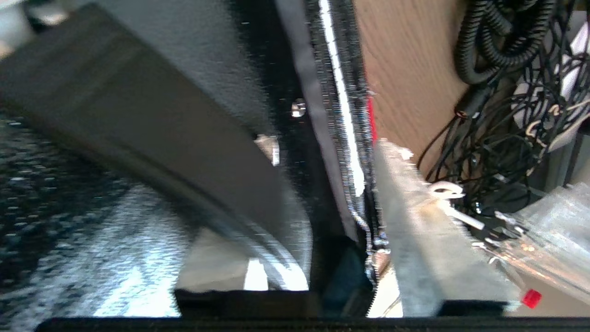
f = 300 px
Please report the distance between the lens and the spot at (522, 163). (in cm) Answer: 57.3 cm
